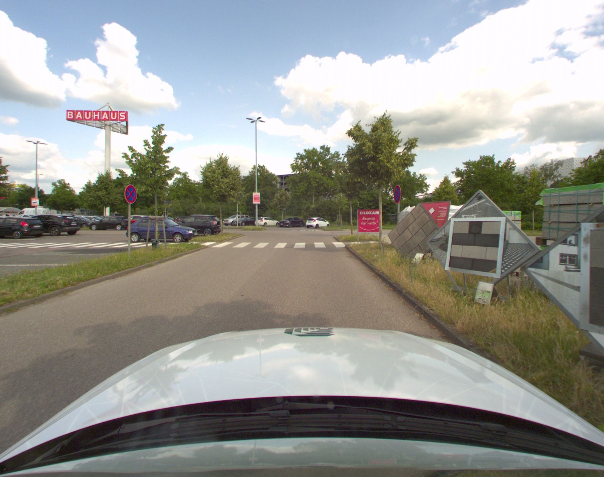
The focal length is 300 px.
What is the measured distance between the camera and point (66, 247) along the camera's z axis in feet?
47.6

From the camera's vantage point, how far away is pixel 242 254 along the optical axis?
38.3ft

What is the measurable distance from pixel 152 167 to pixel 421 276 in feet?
32.5

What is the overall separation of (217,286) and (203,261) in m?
3.78

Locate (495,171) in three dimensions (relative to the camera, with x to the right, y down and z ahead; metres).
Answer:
(26.59, -9.18, 40.06)

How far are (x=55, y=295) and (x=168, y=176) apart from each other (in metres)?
6.94

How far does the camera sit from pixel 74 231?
23.5 m

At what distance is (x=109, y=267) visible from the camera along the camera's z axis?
7.84 m

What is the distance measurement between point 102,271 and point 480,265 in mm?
8185

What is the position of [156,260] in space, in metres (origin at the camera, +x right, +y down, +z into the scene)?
(-4.60, 0.68, 9.57)

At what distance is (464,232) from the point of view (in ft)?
16.4

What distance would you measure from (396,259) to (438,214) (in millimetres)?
1556

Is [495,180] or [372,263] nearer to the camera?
[372,263]

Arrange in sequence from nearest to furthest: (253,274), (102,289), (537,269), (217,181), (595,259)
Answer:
1. (595,259)
2. (537,269)
3. (102,289)
4. (253,274)
5. (217,181)

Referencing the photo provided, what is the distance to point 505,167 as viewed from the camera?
41332mm

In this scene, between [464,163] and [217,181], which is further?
[464,163]

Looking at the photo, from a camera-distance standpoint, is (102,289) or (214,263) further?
(214,263)

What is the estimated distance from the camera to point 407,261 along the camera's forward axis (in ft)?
23.8

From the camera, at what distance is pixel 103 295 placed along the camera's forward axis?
230 inches

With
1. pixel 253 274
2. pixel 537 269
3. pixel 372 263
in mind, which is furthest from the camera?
pixel 372 263

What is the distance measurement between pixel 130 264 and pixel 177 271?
5.05 feet

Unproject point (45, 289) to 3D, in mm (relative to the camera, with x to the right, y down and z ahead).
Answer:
(-4843, 942, 5765)

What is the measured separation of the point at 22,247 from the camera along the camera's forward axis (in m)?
14.8
